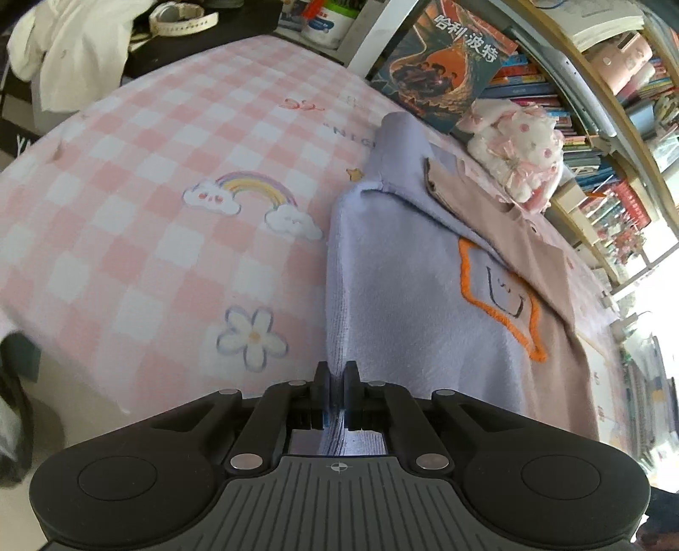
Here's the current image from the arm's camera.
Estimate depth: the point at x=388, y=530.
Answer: 41 mm
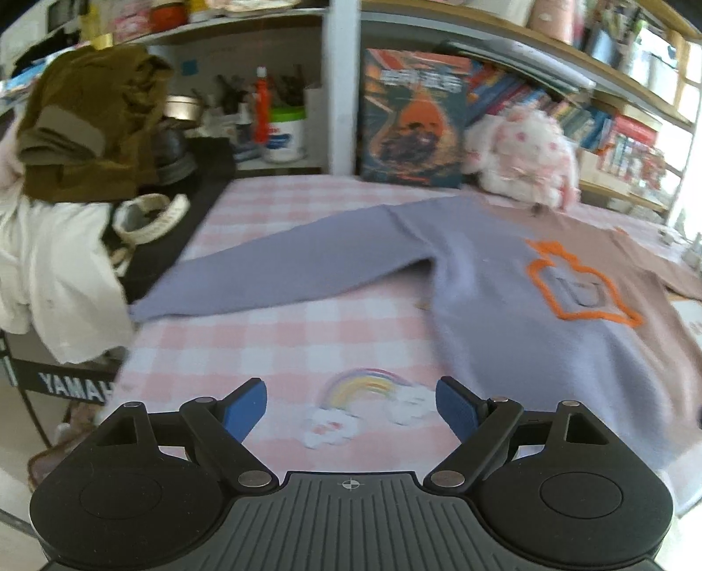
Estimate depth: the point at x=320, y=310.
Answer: 287 mm
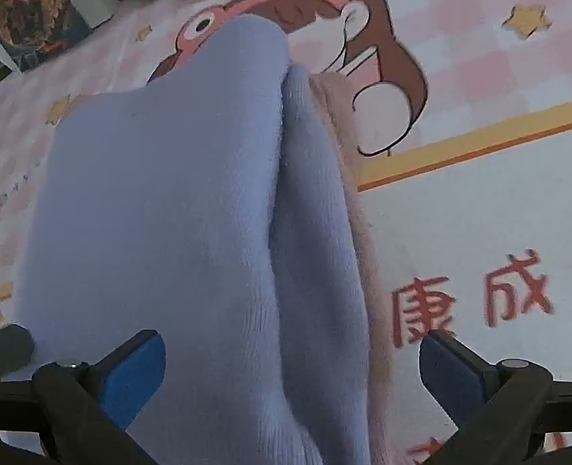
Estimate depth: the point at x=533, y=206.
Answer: 182 mm
